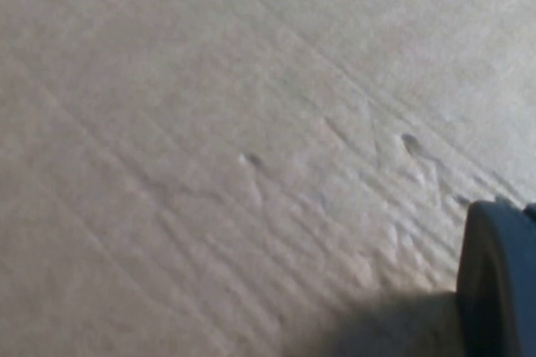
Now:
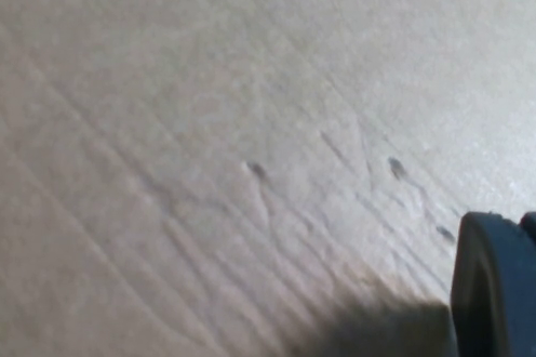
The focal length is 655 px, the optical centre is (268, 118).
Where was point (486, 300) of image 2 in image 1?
on the gripper
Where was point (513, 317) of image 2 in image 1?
on the gripper
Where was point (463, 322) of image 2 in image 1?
on the gripper
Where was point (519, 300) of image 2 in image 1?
on the gripper
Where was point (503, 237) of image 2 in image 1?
on the gripper
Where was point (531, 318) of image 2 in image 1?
on the gripper
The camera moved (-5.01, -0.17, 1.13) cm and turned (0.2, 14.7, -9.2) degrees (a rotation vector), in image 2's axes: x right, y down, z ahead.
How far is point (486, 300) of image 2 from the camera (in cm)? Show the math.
Match in image 1: it moves with the camera, so can't triangulate
Depth by eye ≈ 9.6 cm
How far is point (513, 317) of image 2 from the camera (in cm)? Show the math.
Match in image 1: it moves with the camera, so can't triangulate
Depth by eye ≈ 8.1 cm
